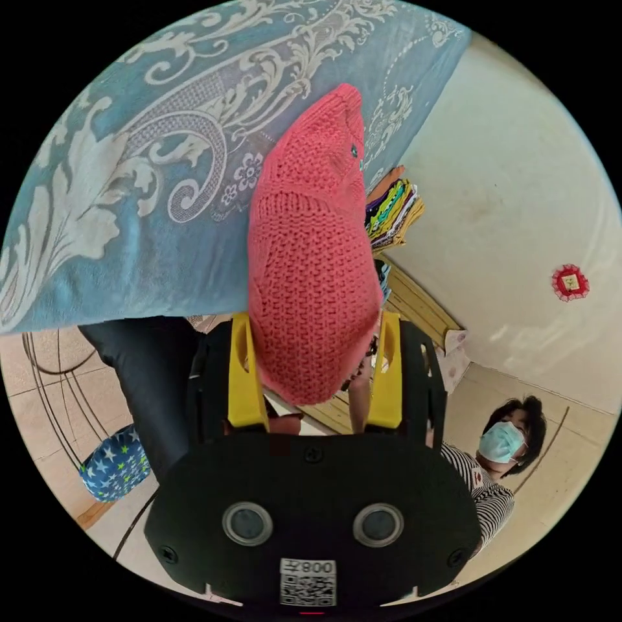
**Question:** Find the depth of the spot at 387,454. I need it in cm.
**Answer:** Close to 4.5 cm.

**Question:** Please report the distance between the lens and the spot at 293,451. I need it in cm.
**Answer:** About 4.7 cm from the camera.

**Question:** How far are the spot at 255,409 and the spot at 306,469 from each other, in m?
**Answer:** It comes to 0.032 m.

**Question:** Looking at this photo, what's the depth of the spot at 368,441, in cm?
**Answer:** Roughly 4.9 cm from the viewpoint.

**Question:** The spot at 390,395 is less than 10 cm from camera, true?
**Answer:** yep

